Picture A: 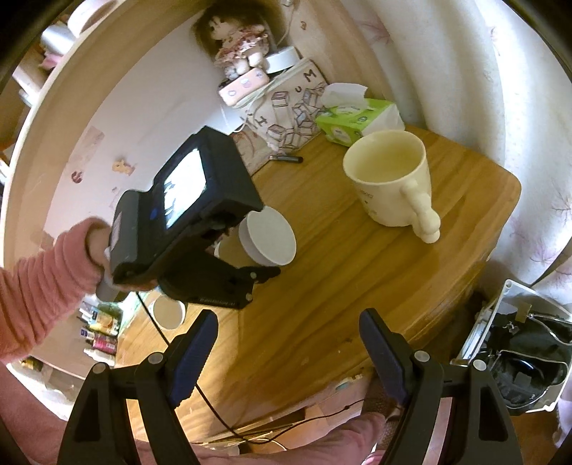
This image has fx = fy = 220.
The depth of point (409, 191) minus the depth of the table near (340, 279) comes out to -8.3 cm.
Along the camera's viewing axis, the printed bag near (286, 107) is 38.7 cm out.
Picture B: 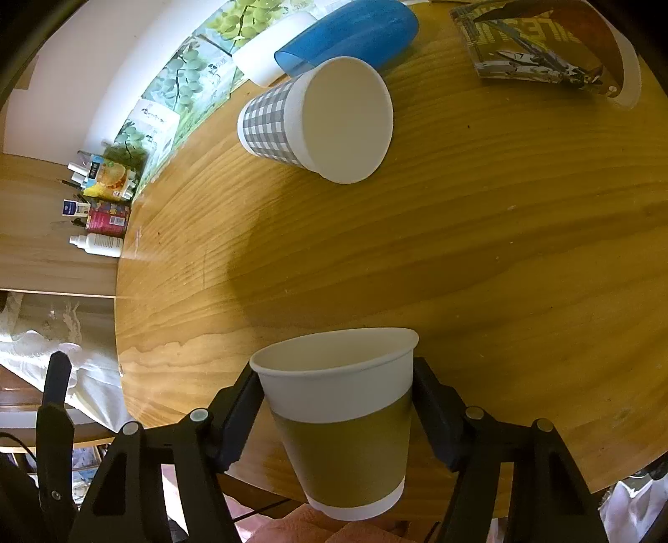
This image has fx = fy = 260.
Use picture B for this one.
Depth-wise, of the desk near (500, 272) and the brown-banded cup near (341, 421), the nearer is the brown-banded cup.
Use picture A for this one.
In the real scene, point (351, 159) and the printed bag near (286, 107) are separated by 26.2 cm, point to point.
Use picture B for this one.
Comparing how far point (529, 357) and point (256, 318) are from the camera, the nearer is point (529, 357).
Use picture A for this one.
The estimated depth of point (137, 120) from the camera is 37.8 cm.
